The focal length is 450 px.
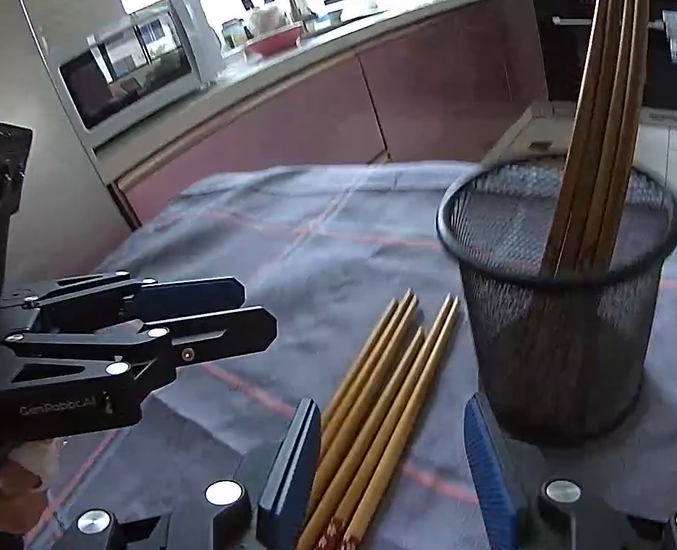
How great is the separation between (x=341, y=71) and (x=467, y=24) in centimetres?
83.6

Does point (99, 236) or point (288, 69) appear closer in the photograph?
point (99, 236)

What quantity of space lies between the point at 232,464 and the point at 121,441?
9.8 centimetres

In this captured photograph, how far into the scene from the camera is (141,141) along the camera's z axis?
2.361ft

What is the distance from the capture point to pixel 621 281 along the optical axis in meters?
0.104

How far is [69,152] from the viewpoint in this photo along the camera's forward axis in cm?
54.6

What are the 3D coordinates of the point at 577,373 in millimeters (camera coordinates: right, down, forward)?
(82, 34, 135)

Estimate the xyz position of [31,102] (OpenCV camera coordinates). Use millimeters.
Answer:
(-436, -245, 479)

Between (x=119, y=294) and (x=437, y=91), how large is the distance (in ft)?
4.740

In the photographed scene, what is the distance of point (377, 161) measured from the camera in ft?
4.003

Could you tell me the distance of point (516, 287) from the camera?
120 millimetres

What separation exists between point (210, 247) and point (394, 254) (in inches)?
7.77

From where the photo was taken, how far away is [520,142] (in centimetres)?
198.5

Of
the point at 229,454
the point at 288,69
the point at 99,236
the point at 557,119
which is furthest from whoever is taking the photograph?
the point at 557,119

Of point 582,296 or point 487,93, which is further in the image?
point 487,93

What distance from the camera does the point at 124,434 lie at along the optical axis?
257 mm

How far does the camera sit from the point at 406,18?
3.957ft

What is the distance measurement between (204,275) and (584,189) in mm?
315

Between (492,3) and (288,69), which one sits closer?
(288,69)

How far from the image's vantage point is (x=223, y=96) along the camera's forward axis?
2.690 feet

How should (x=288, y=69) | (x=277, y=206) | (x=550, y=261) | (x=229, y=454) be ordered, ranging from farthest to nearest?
(x=288, y=69), (x=277, y=206), (x=229, y=454), (x=550, y=261)

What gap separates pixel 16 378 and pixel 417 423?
170 millimetres

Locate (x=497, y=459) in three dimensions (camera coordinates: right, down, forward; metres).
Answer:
(0.034, 0.040, 0.085)
